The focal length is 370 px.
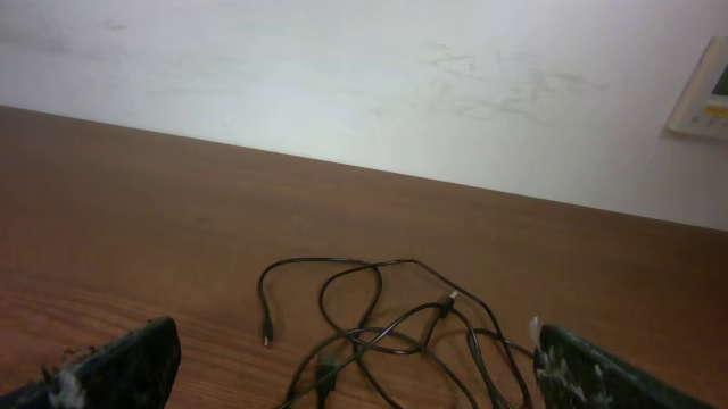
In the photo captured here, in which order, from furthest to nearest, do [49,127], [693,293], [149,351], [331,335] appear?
[49,127] → [693,293] → [331,335] → [149,351]

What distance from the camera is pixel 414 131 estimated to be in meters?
0.595

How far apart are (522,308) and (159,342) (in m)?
0.359

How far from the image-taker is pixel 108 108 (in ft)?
2.229

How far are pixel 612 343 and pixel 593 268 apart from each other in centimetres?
12.5

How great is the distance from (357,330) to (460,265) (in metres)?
0.159

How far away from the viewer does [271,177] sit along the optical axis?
22.17 inches

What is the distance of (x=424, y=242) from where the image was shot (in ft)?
1.483

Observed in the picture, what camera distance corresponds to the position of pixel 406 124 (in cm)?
59.2

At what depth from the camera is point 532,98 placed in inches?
21.22

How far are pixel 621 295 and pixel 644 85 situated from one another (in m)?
0.303

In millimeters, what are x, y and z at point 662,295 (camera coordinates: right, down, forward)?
(339, 104, 410)

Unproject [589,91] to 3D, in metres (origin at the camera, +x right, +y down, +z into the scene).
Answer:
(0.326, -0.160, 0.521)

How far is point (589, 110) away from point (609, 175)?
0.365 feet

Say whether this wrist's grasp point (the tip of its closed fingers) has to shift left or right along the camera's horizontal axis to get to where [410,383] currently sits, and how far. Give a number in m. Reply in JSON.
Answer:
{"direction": "right", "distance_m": 0.038}

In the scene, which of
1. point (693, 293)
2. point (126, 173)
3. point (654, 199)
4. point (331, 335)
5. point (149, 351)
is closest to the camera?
point (149, 351)

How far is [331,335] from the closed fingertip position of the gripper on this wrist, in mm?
232

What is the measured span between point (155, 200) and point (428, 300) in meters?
0.360

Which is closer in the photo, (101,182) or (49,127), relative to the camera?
(101,182)

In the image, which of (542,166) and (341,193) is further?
(542,166)

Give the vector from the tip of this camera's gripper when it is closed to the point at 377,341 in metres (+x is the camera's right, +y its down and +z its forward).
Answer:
(0.014, 0.081, 0.216)

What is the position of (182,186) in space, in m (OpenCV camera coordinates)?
(-0.246, -0.023, 0.508)

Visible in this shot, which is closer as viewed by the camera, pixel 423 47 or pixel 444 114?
pixel 423 47

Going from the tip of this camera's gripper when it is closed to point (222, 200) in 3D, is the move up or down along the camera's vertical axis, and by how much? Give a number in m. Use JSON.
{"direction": "up", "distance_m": 0.039}

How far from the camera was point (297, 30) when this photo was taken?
556 mm

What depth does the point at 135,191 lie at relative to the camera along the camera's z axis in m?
0.485

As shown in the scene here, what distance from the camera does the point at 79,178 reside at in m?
0.496
